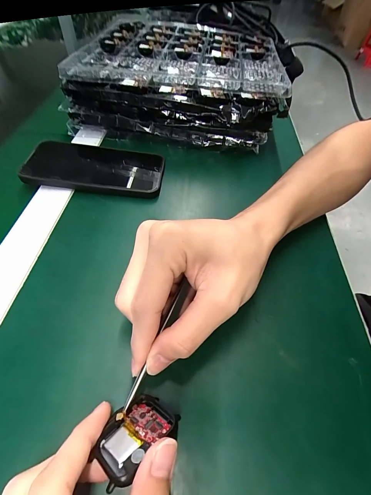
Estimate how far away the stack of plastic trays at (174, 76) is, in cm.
40.0
